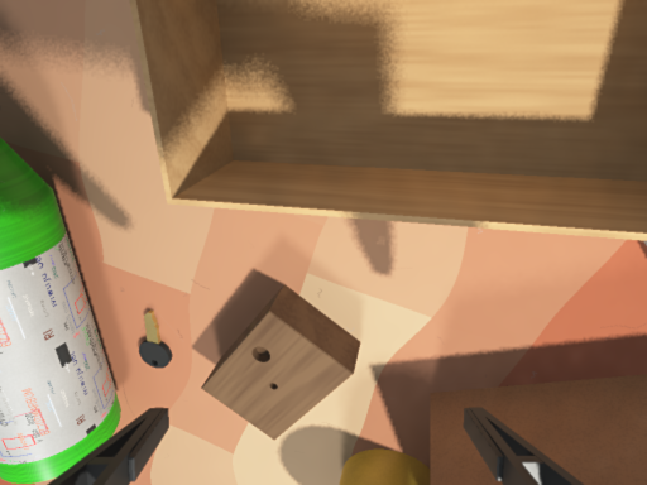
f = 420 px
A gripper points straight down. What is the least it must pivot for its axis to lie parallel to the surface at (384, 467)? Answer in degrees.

Around 2 degrees

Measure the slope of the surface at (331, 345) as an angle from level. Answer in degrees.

Around 90 degrees

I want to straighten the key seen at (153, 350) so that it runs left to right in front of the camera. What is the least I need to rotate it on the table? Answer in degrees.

Around 79 degrees

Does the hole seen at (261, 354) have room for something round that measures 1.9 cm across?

No

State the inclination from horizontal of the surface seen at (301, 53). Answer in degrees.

Around 0 degrees

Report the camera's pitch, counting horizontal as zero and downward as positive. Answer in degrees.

Around 61 degrees

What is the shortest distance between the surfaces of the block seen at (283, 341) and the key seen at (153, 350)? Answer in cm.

Around 3.0 cm

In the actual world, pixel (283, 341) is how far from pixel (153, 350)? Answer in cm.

Around 9.4 cm

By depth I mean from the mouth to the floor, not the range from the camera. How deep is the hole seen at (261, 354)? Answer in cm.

Around 0.5 cm

